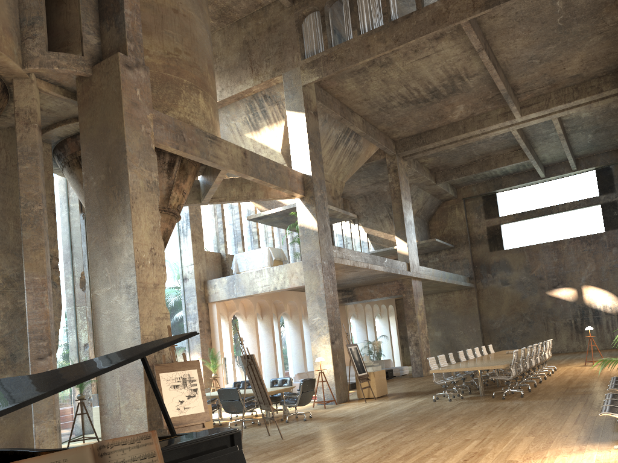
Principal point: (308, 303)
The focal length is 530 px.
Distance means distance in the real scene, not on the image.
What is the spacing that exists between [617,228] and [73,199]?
23.8 meters

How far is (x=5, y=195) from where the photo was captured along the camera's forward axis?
1011 centimetres

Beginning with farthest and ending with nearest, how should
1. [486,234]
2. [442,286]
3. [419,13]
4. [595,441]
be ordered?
[486,234] > [442,286] > [419,13] > [595,441]

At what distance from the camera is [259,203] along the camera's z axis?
18351 mm

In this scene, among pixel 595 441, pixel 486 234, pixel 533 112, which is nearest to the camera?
pixel 595 441

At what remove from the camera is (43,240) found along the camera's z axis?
330 inches

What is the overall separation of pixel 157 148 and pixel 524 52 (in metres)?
11.0

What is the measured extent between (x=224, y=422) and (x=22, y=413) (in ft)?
14.1

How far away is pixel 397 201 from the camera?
68.8 feet

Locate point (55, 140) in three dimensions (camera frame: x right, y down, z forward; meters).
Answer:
(-5.22, -3.36, 10.91)

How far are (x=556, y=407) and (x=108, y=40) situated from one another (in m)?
10.00

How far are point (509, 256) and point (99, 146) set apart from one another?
77.8 feet

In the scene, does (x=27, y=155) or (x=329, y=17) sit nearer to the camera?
(x=27, y=155)

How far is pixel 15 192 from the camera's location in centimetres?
1029

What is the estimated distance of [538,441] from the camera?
22.8 ft

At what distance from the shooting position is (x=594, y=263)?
1013 inches

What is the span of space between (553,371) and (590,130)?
1198cm

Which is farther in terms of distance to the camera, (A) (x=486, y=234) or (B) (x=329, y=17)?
(A) (x=486, y=234)

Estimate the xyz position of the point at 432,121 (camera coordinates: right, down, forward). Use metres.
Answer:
(4.54, -6.70, 19.53)

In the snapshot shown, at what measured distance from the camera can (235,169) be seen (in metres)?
12.0

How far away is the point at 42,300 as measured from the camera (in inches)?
325

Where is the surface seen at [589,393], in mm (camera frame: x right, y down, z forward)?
(5802, 1869, 10976)

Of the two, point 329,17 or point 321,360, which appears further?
point 329,17
